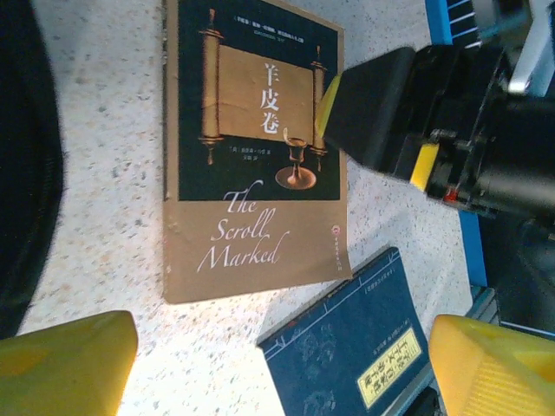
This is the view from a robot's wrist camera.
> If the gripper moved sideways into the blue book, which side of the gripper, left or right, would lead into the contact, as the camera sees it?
Right.
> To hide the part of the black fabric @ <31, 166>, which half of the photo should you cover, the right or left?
Left.
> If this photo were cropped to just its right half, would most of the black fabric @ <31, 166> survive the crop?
No.
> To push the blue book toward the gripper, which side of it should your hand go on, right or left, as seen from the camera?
Right.
